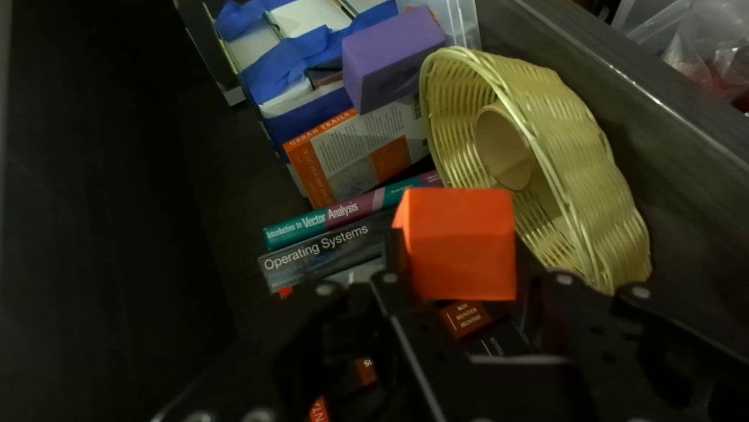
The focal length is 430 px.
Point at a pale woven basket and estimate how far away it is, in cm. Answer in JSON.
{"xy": [591, 152], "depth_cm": 25.1}
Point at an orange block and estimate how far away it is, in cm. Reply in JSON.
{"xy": [462, 240], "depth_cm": 14.8}
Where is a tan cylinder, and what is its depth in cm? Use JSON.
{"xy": [503, 147], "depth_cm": 33.0}
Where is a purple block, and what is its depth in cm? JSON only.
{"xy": [389, 61], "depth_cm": 32.9}
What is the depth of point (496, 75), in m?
0.238
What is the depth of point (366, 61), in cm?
32.9
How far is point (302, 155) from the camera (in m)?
0.428
